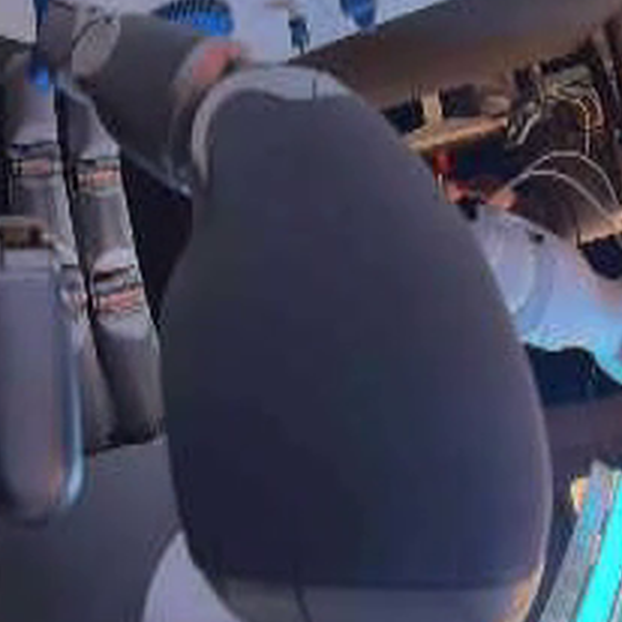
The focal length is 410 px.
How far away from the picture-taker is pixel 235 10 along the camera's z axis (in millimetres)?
234

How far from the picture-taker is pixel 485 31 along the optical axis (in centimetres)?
41.8

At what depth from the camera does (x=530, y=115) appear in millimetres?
1299

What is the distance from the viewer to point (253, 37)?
0.930ft
